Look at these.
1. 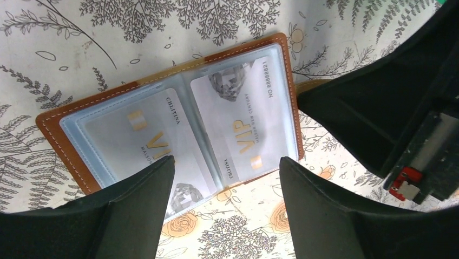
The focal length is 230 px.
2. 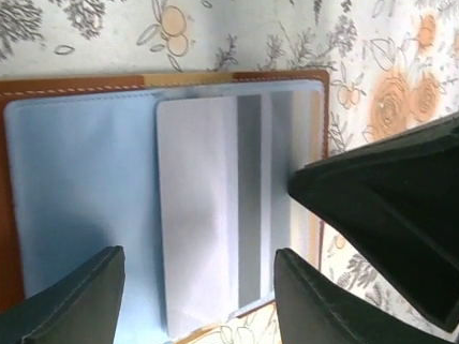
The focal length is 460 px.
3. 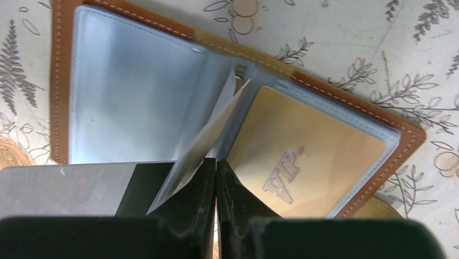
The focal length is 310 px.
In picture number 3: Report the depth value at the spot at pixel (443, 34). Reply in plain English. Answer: The spot at pixel (443, 34) is at a depth of 0.107 m.
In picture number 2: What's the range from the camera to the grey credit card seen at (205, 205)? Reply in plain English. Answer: The camera sees the grey credit card seen at (205, 205) at a depth of 0.175 m.
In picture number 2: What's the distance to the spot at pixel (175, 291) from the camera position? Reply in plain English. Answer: The distance from the camera to the spot at pixel (175, 291) is 0.173 m.
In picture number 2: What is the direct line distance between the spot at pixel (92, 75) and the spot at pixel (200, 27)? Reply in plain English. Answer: The distance of the spot at pixel (92, 75) from the spot at pixel (200, 27) is about 0.046 m.
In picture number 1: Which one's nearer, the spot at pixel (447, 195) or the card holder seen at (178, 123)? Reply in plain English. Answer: The nearer to the camera, of the spot at pixel (447, 195) and the card holder seen at (178, 123), is the spot at pixel (447, 195).
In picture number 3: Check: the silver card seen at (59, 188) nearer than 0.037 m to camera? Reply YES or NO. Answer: NO.
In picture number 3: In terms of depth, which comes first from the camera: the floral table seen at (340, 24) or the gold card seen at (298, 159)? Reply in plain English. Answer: Of the gold card seen at (298, 159) and the floral table seen at (340, 24), the one nearer the lens is the floral table.
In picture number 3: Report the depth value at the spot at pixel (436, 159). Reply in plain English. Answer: In camera coordinates, the spot at pixel (436, 159) has a depth of 0.131 m.
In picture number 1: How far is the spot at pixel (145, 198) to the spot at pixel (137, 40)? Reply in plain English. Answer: The 3D distance between the spot at pixel (145, 198) and the spot at pixel (137, 40) comes to 0.090 m.
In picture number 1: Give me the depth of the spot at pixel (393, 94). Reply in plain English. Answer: Measured from the camera, the spot at pixel (393, 94) is 0.116 m away.
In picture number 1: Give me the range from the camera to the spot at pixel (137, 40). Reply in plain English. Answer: The spot at pixel (137, 40) is at a depth of 0.133 m.
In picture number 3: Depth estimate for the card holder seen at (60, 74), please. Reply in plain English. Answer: The card holder seen at (60, 74) lies at roughly 0.149 m from the camera.
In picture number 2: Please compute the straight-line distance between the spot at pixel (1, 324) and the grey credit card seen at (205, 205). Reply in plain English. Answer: Taking depth into account, the spot at pixel (1, 324) and the grey credit card seen at (205, 205) are 0.101 m apart.
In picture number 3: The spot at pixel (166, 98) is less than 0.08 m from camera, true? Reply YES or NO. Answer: NO.
